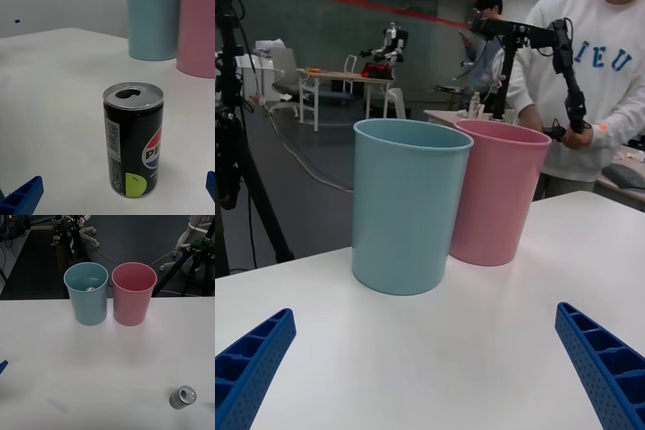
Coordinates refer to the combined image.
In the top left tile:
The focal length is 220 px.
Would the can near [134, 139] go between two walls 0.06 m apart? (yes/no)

Yes.

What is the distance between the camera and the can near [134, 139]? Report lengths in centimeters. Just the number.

18.2

